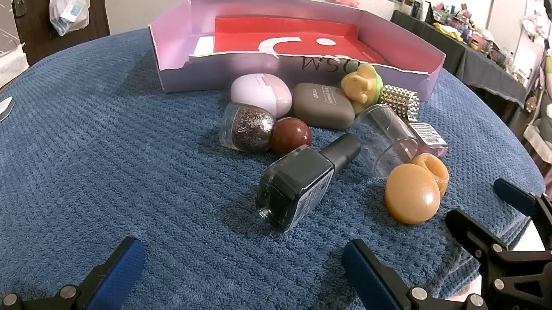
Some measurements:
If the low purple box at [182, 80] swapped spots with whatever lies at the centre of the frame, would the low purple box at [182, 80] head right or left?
right
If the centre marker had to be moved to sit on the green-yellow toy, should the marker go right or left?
right
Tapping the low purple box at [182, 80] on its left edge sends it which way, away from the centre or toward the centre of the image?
toward the centre
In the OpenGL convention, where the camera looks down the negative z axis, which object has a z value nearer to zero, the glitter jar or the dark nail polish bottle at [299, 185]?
the dark nail polish bottle
